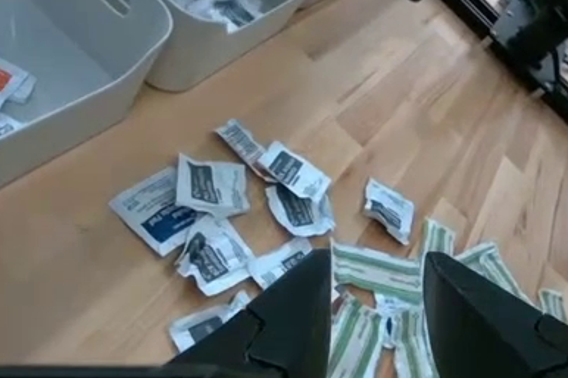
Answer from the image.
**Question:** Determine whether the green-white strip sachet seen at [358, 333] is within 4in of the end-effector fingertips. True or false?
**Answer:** false

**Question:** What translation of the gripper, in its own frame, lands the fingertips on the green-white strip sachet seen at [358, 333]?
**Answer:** right: 0.2in, down: 5.7in, forward: 7.2in

